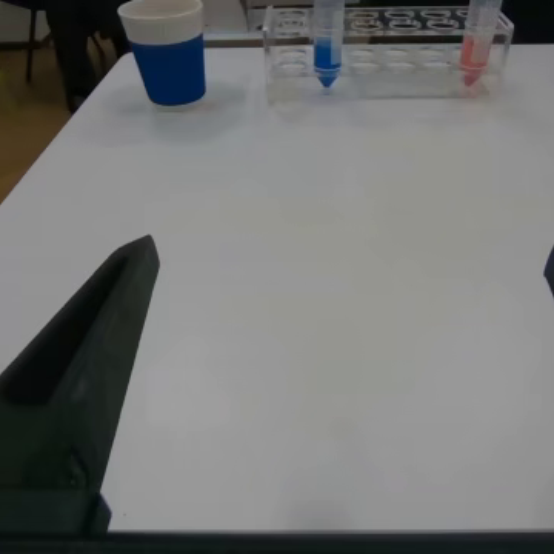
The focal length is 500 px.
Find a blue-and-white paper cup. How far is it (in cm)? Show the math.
Pixel: (171, 39)
Opposite edges: (134, 53), (203, 51)
Apparent size = √((203 - 134)² + (53 - 51)²) = 69 px
Physical size ≈ 6.4 cm
Distance from the camera = focal length · physical size / apparent size = 500 · 6.4 / 69 = 46.4 cm
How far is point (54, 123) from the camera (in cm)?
207.2
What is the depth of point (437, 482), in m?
0.22
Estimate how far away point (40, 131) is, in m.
2.03
